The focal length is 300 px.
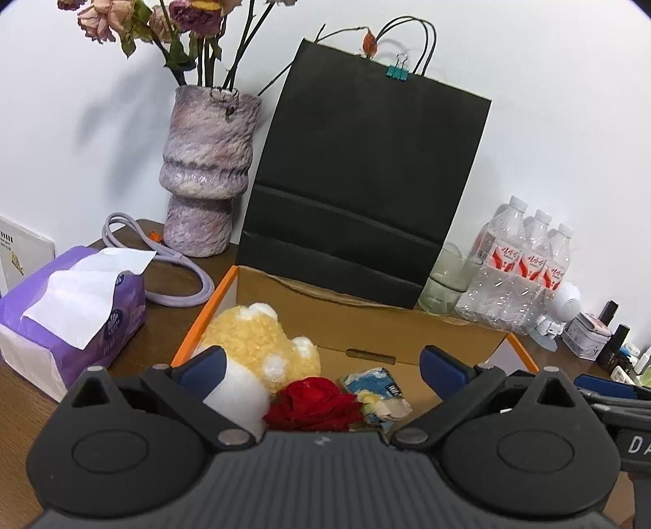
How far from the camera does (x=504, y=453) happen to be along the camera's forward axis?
47mm

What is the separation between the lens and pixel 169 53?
0.274 metres

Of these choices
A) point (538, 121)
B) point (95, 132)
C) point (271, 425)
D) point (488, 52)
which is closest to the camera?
point (271, 425)

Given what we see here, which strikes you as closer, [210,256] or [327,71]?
[327,71]

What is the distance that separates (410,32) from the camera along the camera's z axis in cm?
34.9

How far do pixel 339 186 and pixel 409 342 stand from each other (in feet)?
0.661

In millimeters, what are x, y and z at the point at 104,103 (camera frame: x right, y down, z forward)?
(-444, -346, 421)

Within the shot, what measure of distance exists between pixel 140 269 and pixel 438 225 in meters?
0.332

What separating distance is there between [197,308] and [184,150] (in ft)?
0.652

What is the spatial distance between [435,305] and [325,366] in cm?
25.0

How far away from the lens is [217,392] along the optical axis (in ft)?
0.516

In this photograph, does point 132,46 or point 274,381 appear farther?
point 132,46

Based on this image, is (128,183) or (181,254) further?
(128,183)

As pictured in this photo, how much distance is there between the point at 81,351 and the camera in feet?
0.515

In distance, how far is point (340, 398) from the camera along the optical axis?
0.179 meters

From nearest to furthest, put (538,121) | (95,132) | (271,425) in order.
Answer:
(271,425) < (538,121) < (95,132)

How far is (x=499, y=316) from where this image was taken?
0.494m

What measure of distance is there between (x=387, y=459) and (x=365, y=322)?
26.0 cm

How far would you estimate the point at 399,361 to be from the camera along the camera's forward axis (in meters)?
0.334

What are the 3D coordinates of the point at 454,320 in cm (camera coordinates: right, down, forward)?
(14.4, 5.2, 31.0)

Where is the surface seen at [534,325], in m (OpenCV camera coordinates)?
(0.424, 0.105, 0.500)

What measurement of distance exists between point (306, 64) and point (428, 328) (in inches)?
13.38

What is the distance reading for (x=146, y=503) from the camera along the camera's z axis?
34mm
